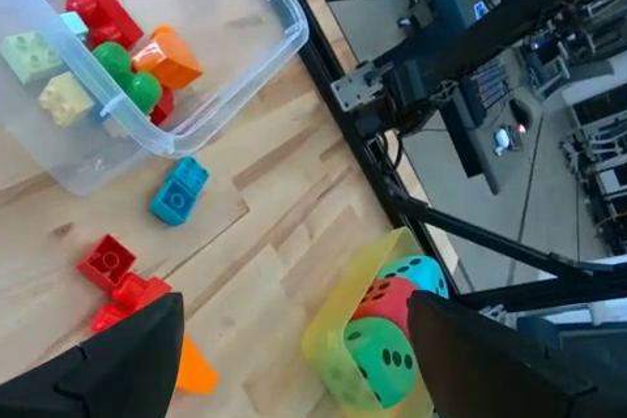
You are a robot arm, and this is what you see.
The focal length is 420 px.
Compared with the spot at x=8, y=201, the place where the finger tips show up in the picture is lower.
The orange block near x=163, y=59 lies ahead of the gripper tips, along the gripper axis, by 30 cm.
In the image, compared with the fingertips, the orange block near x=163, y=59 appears higher.
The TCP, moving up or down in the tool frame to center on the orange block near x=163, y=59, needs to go 7 cm up.
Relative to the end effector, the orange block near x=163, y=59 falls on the left.
